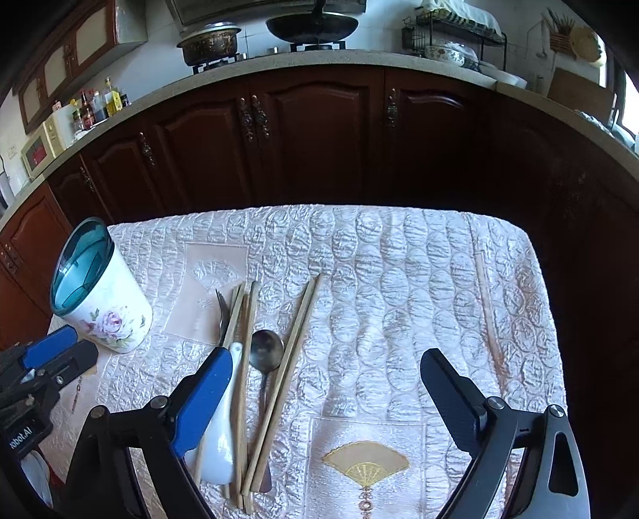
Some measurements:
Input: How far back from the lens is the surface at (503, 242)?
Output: roughly 0.260m
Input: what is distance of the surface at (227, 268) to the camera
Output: roughly 0.298m
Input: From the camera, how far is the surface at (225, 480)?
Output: roughly 0.152m
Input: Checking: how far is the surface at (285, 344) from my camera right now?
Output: roughly 0.245m
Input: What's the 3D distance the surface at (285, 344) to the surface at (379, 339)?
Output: roughly 0.096m
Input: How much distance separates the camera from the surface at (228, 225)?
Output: roughly 0.300m
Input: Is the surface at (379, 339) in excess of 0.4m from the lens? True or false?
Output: false
